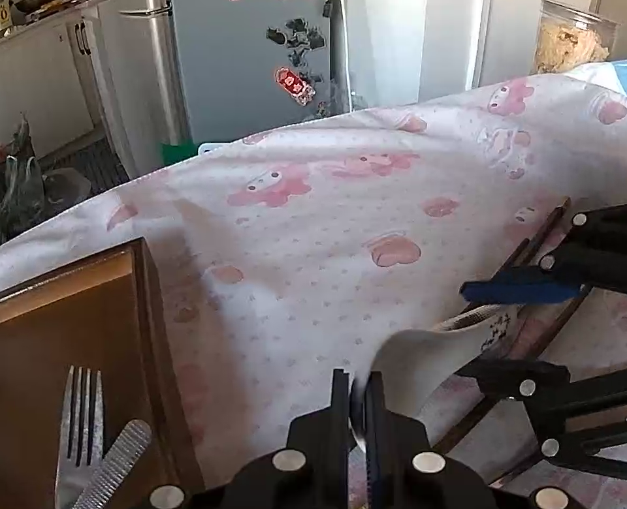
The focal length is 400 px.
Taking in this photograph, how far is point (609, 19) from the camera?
29.3 centimetres

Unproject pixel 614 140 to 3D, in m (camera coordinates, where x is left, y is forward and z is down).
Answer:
(-0.241, 0.251, -0.099)

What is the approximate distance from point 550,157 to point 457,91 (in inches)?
24.57

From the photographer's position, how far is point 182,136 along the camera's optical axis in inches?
30.42

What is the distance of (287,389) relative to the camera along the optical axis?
0.181 meters

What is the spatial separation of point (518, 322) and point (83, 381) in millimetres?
224

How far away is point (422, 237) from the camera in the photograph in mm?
255

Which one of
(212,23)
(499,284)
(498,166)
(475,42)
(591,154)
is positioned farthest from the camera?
(475,42)

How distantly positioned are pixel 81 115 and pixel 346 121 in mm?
1816

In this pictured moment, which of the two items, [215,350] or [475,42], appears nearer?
[215,350]

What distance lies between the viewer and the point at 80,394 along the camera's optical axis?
0.501ft

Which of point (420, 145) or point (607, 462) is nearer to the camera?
point (607, 462)

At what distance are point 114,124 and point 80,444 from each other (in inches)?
48.42

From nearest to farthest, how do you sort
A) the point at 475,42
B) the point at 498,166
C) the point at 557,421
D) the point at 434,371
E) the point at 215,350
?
the point at 557,421 → the point at 434,371 → the point at 215,350 → the point at 498,166 → the point at 475,42

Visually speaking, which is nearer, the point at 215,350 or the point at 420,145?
the point at 215,350

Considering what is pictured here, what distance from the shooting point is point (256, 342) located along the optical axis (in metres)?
0.202

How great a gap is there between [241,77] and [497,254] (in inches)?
27.47

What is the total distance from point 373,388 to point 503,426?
0.098 metres

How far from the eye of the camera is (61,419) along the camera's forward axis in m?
0.149

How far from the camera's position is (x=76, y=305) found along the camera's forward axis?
21.6 cm

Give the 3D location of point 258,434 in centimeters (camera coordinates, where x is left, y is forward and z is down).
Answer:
(2.6, 16.4, 7.9)

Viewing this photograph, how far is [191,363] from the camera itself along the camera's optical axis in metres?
0.195

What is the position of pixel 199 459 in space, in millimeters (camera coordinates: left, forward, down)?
(53, 156, 89)
